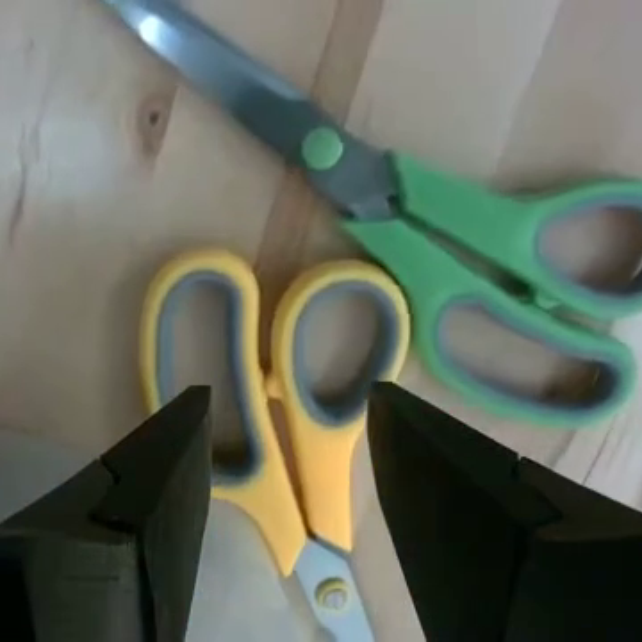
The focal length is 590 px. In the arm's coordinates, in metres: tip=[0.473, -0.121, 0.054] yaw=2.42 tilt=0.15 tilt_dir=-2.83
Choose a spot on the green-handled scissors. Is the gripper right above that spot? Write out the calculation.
Green-handled scissors: pixel (491, 250)
Where the gripper would land: (271, 341)
Error right in the picture ≈ 0.058 m
Error up in the picture ≈ 0.025 m
Picture right, in the arm's axes = (cos(yaw), sin(yaw)) = (cos(2.42), sin(2.42)) = (-0.751, 0.661)
Picture up, in the arm's axes = (-sin(yaw), cos(yaw)) = (-0.661, -0.751)
Move = error right * picture right + error up * picture up = 0.058 * (-0.751, 0.661) + 0.025 * (-0.661, -0.751) = (-0.060, 0.020) m
New position = tip + move = (0.473, -0.121) + (-0.060, 0.020) = (0.413, -0.101) m
Distance to move = sqrt((-0.060)^2 + 0.020^2) = 0.063 m
Lined up (within 0.02 m)? 0.063 >= 0.02, so no
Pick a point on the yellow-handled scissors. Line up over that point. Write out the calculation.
Yellow-handled scissors: pixel (282, 402)
Where the gripper would land: (271, 341)
Error right in the picture ≈ 0.004 m
Error up in the picture ≈ -0.018 m
Picture right, in the arm's axes = (cos(yaw), sin(yaw)) = (cos(2.42), sin(2.42)) = (-0.751, 0.661)
Picture up, in the arm's axes = (-sin(yaw), cos(yaw)) = (-0.661, -0.751)
Move = error right * picture right + error up * picture up = 0.004 * (-0.751, 0.661) + (-0.018) * (-0.661, -0.751) = (0.009, 0.016) m
New position = tip + move = (0.473, -0.121) + (0.009, 0.016) = (0.482, -0.105) m
Distance to move = sqrt(0.009^2 + 0.016^2) = 0.018 m
Lined up before the move (within 0.02 m)? 0.018 < 0.02, so yes
